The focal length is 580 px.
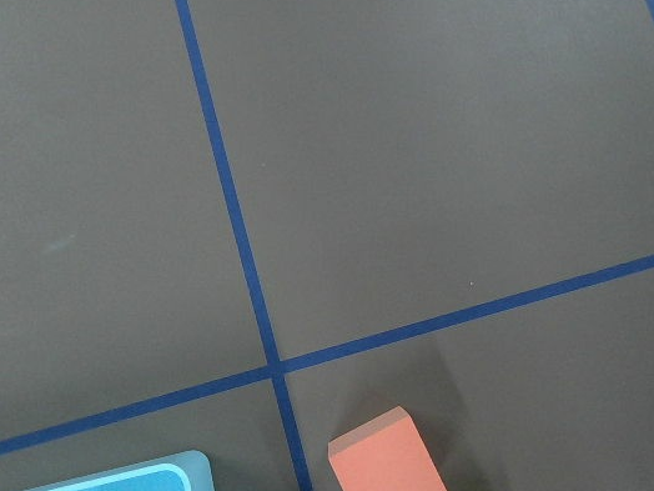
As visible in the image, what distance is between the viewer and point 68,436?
1.475 ft

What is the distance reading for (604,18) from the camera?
0.506 metres

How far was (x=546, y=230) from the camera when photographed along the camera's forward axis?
0.477 meters

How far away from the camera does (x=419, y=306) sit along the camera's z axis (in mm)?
466

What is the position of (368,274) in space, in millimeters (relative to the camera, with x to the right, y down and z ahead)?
(34, 23, 470)

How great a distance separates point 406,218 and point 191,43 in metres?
0.238

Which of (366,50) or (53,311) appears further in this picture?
(366,50)

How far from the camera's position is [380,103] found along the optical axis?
19.41 inches

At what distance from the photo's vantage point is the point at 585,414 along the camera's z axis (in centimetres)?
45.3

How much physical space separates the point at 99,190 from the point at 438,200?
28.0cm

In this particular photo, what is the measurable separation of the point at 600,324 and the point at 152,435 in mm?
366

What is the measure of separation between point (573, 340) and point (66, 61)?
1.579 feet

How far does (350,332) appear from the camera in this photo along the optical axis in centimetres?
46.3

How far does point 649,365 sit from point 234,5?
1.506ft

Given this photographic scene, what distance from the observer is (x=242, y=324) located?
0.463 meters

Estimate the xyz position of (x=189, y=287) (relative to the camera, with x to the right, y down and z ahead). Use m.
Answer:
(-0.111, 0.034, 0.468)

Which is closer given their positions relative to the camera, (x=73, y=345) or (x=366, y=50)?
(x=73, y=345)

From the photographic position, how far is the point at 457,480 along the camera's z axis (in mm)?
445

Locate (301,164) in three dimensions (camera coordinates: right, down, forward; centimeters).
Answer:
(-2.1, -6.8, 48.4)

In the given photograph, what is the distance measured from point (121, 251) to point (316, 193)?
0.165 metres

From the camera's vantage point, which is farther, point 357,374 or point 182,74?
point 182,74
